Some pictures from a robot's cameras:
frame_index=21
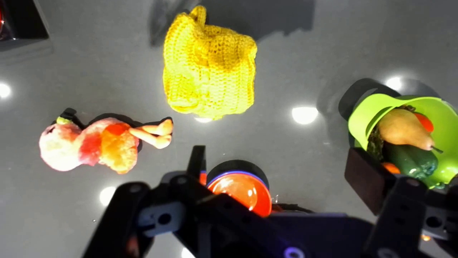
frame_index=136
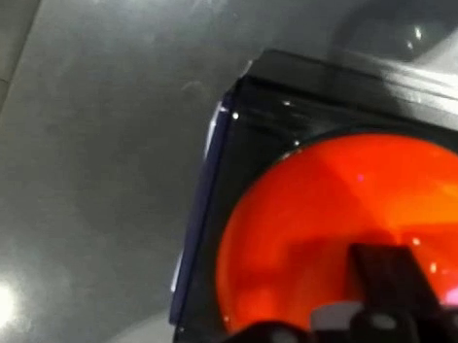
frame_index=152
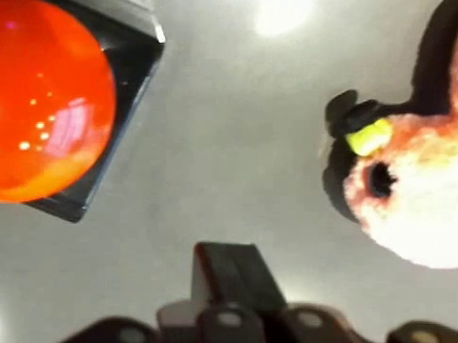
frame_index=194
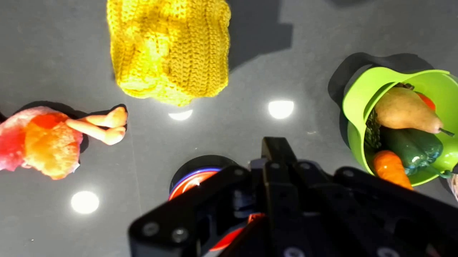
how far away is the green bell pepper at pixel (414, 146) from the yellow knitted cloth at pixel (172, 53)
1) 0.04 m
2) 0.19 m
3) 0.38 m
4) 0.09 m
3) 0.38 m
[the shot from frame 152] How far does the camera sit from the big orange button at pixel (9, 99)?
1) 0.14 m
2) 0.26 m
2) 0.26 m
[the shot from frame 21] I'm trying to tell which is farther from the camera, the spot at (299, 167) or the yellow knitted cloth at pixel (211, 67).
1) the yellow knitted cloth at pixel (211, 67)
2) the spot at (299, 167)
2) the spot at (299, 167)
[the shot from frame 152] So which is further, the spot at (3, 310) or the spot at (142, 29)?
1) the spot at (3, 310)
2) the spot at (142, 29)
1) the spot at (3, 310)
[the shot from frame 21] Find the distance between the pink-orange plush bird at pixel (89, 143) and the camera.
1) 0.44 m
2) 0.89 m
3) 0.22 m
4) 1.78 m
1) 0.44 m
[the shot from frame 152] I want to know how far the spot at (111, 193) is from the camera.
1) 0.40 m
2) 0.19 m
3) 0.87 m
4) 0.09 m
1) 0.40 m
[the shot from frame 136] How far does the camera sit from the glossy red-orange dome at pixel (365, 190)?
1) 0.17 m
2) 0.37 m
1) 0.17 m
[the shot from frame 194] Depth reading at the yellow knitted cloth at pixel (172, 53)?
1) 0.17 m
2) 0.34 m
2) 0.34 m
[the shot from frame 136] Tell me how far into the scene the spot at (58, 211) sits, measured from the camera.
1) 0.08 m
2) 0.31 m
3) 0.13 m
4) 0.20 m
2) 0.31 m
